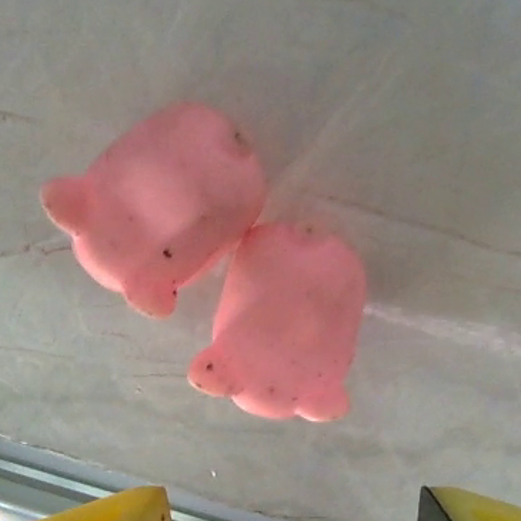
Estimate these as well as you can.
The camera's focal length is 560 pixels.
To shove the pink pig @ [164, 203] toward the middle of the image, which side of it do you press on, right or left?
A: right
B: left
B
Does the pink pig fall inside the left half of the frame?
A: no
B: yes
B
